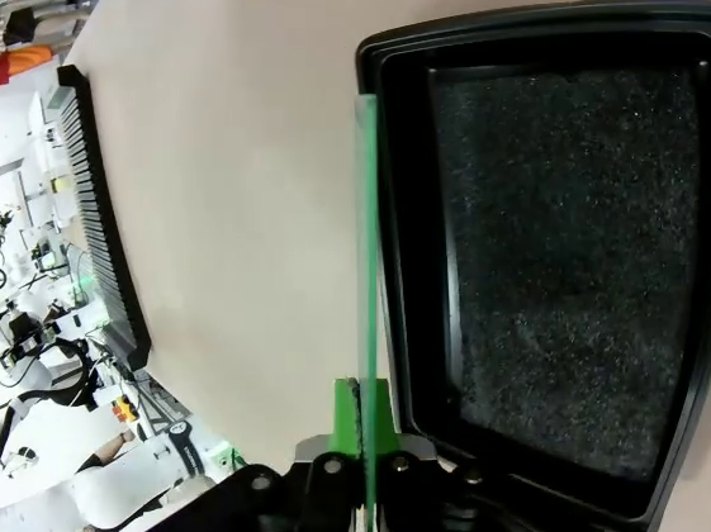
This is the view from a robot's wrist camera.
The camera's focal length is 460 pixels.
Between point (70, 139) and point (621, 229), which is at greater depth?
That would be point (70, 139).

Between point (696, 72) and point (207, 442), which is at greater depth?
That would be point (207, 442).

Between point (171, 440) and point (18, 91), which is at greater depth?
That would be point (18, 91).

